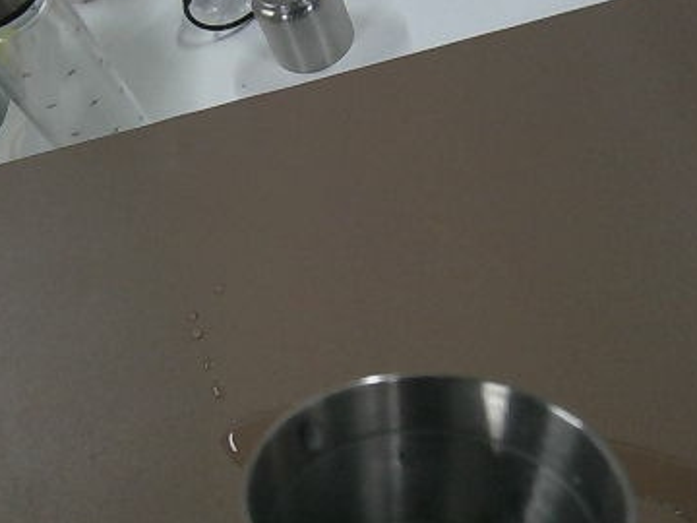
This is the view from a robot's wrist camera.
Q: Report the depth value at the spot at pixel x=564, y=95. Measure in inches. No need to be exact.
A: 15 inches
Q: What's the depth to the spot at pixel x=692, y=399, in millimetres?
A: 306 millimetres
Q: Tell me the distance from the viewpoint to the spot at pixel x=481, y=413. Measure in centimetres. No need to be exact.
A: 19 centimetres
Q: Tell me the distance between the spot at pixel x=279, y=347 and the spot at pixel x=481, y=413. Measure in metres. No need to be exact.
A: 0.19 metres
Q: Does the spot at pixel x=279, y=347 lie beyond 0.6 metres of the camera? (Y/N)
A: N
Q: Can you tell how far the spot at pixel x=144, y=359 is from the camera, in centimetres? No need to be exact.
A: 38 centimetres
